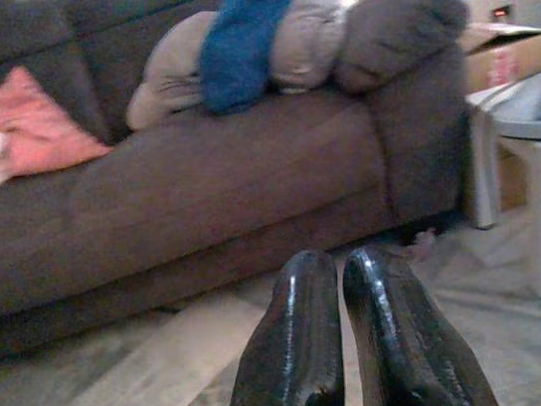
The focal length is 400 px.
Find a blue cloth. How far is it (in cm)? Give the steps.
Pixel: (242, 50)
Opposite edges: (204, 42), (269, 60)
Apparent size = √((269 − 204)² + (60 − 42)²) = 67 px
Real size ≈ 14.6 cm
Distance = focal length × real size / apparent size = 400 × 14.6 / 67 = 87.2 cm
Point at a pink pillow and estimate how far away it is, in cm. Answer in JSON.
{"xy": [39, 119], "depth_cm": 105.0}
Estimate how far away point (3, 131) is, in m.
1.01
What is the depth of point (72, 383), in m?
1.00
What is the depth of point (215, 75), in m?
0.88
